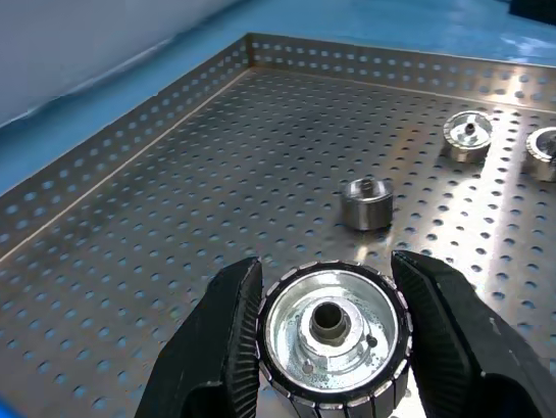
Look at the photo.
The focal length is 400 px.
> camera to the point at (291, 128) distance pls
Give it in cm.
35.6 cm
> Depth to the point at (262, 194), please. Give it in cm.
29.6 cm
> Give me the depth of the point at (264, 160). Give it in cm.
32.7 cm
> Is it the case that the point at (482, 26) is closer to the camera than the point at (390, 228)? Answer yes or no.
no
